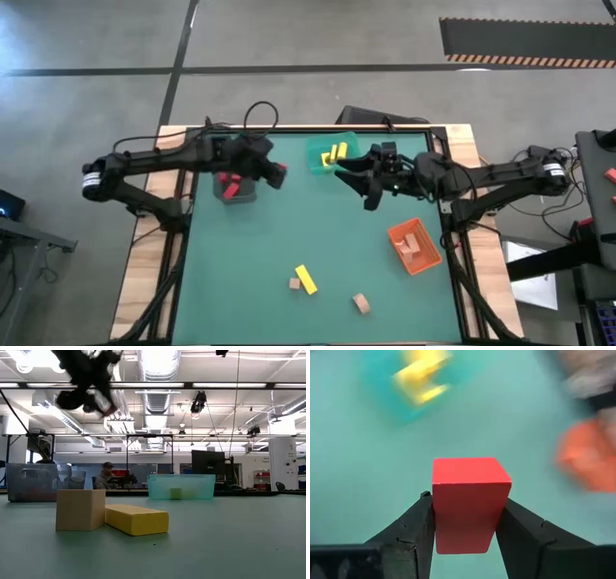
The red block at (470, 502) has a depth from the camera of 8.8cm.
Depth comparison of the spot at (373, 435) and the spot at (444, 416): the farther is the spot at (444, 416).
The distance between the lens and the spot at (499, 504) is 9.0cm.
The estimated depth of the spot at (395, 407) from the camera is 33.2cm.
